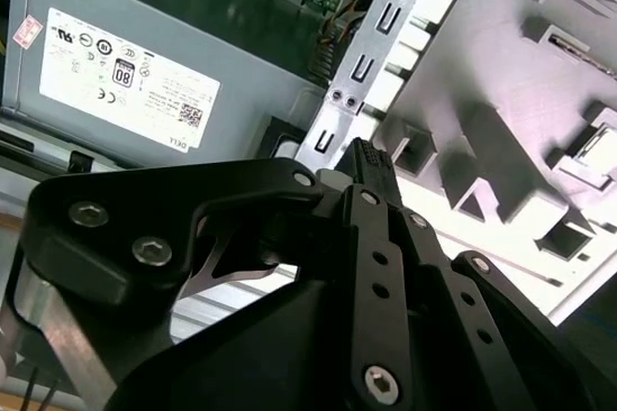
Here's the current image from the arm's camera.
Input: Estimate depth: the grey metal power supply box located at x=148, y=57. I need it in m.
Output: 0.20 meters.
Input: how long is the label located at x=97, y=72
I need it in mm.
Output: 78 millimeters.
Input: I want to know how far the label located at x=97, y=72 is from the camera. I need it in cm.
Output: 20 centimeters.
